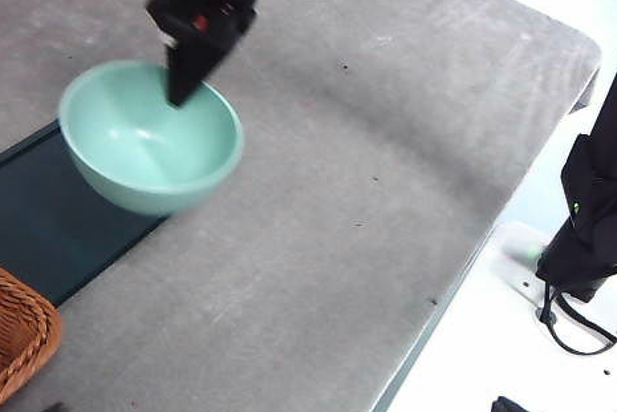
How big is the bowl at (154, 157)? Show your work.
True size ≈ 14.5 cm
Edge pixels: (60, 105), (229, 171)
Size in the image = sqrt((229 - 60)^2 + (171 - 105)^2) = 181 px
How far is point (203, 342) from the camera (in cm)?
49.0
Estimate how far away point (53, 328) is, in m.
0.409
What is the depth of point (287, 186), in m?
0.616
